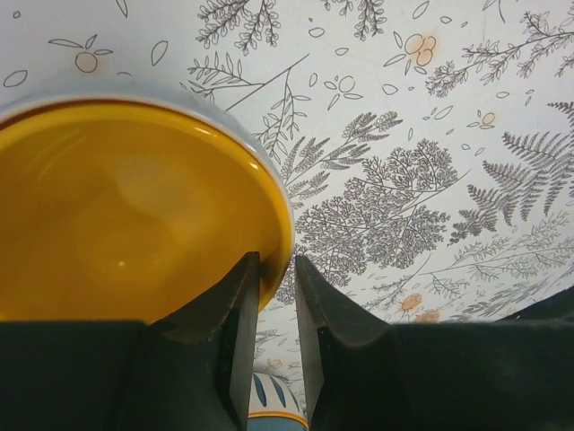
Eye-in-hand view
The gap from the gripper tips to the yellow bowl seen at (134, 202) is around 0.073 m.
